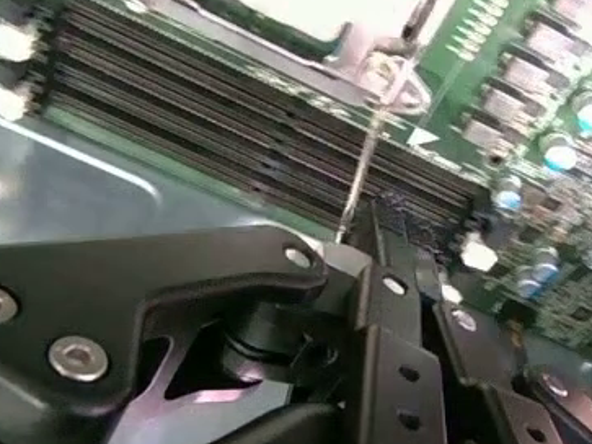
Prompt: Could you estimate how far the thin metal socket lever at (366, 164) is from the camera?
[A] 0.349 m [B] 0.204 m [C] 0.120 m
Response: B

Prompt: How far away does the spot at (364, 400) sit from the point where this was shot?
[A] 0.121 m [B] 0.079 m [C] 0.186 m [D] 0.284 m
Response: B

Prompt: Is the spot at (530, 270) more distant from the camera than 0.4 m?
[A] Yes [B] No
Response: B

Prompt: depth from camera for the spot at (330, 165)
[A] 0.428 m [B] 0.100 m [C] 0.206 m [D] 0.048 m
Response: C

